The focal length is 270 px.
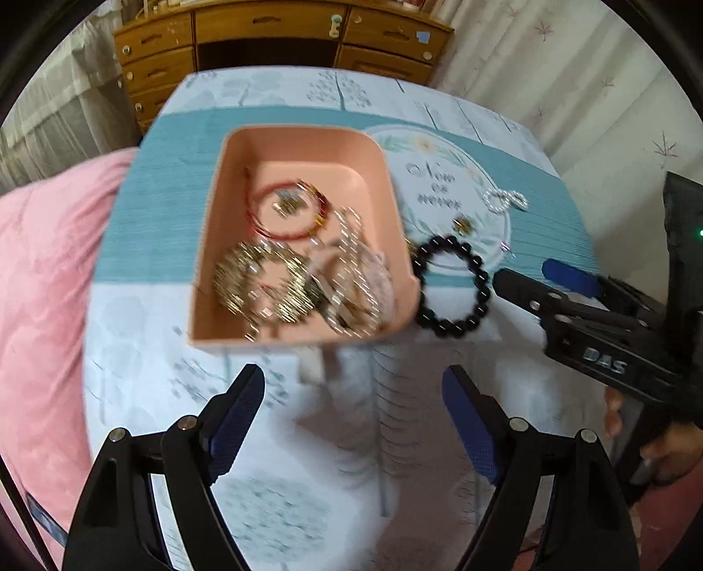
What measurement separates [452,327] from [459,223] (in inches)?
4.26

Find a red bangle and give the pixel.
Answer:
(286, 211)

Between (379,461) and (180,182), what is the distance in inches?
11.32

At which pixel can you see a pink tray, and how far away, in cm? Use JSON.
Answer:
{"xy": [229, 229], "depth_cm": 18.0}

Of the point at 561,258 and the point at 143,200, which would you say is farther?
the point at 561,258

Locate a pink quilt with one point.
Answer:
[40, 308]

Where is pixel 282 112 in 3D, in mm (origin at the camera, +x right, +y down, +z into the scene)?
(-78, -213, 251)

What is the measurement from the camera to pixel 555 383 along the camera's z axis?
0.714 feet

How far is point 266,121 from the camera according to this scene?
0.242 metres

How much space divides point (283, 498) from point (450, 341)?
174 millimetres

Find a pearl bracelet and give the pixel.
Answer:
(505, 201)

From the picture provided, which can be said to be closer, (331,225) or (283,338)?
(283,338)

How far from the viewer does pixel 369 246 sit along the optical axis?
214 mm

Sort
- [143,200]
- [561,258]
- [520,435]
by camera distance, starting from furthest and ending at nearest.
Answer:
1. [561,258]
2. [143,200]
3. [520,435]

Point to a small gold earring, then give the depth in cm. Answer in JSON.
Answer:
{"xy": [462, 225], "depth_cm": 24.3}

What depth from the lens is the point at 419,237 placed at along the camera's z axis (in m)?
0.230

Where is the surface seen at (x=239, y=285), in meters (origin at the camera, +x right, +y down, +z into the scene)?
(-0.075, -0.008, 0.173)

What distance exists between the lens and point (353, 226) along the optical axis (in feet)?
0.711

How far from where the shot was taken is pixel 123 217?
17.7 centimetres

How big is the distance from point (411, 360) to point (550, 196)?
0.369 meters

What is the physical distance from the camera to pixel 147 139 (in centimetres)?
20.7

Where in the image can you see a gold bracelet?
(264, 281)

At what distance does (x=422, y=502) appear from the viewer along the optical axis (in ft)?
0.525
